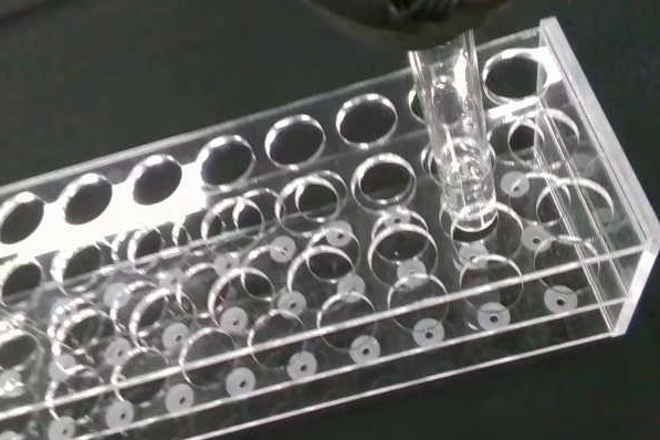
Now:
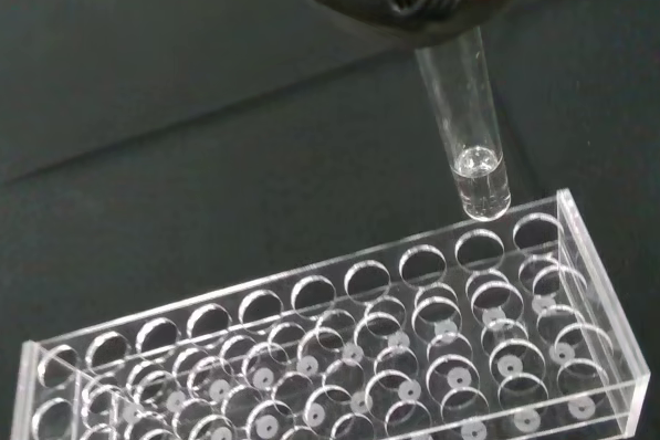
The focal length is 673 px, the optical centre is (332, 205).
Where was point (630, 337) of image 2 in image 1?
[637, 193]
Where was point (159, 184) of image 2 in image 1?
[54, 58]
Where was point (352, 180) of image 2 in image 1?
[287, 49]
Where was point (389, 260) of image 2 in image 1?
[324, 114]
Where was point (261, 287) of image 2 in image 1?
[157, 151]
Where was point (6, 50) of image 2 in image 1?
out of view
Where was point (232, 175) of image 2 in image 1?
[143, 46]
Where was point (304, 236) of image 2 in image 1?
[228, 114]
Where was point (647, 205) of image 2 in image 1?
[640, 66]
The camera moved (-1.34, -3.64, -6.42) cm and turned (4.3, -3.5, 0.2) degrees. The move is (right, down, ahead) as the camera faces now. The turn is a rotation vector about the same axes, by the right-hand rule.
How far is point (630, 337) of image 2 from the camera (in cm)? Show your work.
In image 1: (637, 193)
Lens distortion: small
Without the rotation = (637, 193) rotated by (-4.3, 3.5, -0.2) degrees = (689, 243)
Disparity in y = 243 - 337 = -94 px
Pixels from centre = 243 - 205 = 38 px
Depth = (focal length * move down - pixels from centre * move ahead) / disparity = (673 * (-3.64) - 38 * (-6.42)) / (-94) = (-2449.72 - (-243.96)) / (-94) = -2205.76 / (-94) = 23.5 cm
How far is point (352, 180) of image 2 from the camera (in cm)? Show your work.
In image 1: (287, 49)
Lens distortion: small
Without the rotation = (287, 49) rotated by (-4.3, 3.5, -0.2) degrees = (328, 102)
Disparity in y = 102 - 180 = -78 px
Pixels from centre = 102 - 205 = -103 px
Depth = (focal length * move down - pixels from centre * move ahead) / disparity = (673 * (-3.64) - (-103) * (-6.42)) / (-78) = (-2449.72 - 661.26) / (-78) = -3110.98 / (-78) = 39.9 cm
